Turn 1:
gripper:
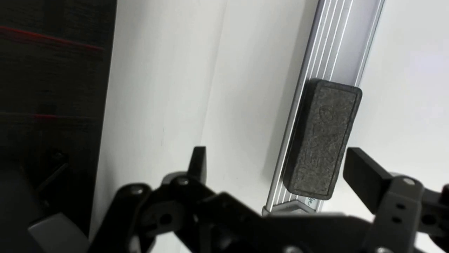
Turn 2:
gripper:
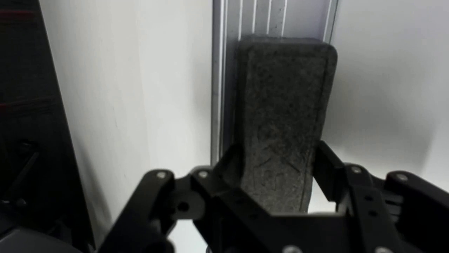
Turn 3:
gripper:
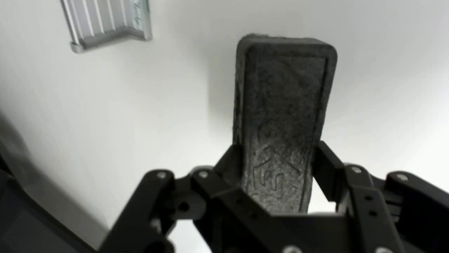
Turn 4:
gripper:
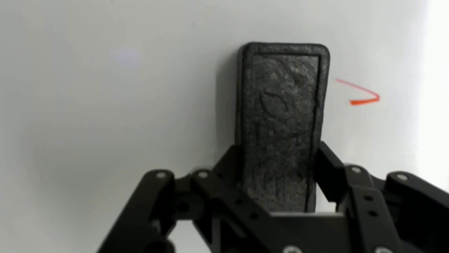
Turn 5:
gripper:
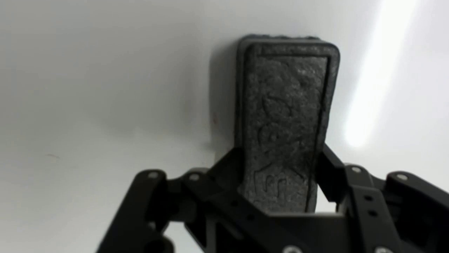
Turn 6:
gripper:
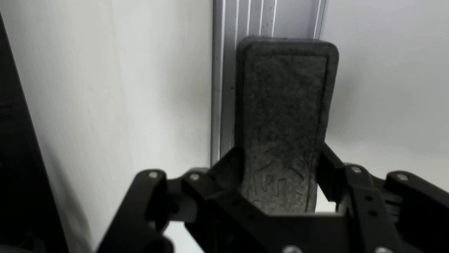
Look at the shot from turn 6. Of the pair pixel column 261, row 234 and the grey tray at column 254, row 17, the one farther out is the grey tray at column 254, row 17.
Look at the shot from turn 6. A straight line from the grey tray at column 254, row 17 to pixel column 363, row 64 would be 2.9 inches long.
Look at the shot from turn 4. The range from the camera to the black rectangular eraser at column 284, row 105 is 5.7 inches.
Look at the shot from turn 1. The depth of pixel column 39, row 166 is 39.9 inches.
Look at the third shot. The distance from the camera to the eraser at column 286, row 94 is 5.5 inches.
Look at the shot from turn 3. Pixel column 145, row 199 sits 4.1 inches from the camera.
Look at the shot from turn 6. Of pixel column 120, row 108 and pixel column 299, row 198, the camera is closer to pixel column 299, row 198.
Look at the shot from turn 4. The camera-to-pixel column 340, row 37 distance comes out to 6.6 inches.
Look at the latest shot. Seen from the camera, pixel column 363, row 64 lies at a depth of 6.4 inches.
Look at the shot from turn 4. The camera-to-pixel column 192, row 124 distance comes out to 7.2 inches.
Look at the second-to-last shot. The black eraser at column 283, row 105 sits 5.4 inches from the camera.
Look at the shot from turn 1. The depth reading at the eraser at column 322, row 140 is 10.4 inches.
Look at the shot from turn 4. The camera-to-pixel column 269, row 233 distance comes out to 3.1 inches.
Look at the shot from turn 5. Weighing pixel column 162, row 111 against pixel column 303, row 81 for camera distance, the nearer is pixel column 303, row 81.
